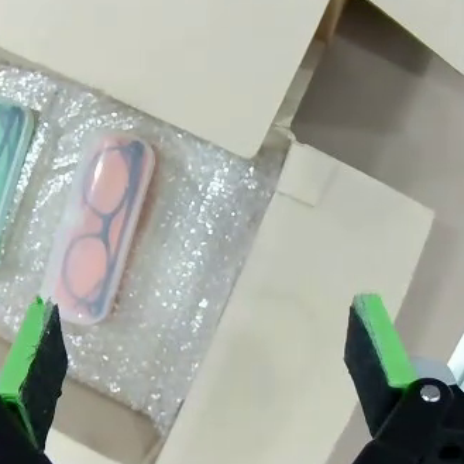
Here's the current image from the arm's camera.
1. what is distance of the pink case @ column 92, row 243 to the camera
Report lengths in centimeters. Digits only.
43.5
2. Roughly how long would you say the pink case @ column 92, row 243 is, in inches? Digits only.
6.8
